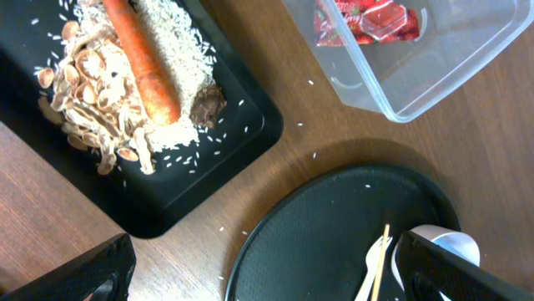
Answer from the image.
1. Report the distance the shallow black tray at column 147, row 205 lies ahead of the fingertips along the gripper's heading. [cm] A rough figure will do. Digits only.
17
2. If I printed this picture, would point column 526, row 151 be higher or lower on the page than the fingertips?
higher
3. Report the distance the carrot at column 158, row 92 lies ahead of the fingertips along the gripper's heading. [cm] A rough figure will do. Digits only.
17
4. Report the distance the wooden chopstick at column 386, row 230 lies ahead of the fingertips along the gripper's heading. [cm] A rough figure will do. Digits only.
22
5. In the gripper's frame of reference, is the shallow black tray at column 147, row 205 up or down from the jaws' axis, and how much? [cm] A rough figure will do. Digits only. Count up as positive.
-11
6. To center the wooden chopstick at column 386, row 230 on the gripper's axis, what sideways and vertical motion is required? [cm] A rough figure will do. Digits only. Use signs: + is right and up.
17, -20
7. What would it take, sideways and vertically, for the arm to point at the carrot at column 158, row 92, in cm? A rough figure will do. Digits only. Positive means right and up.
-10, 1
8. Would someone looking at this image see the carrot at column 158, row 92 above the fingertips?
yes
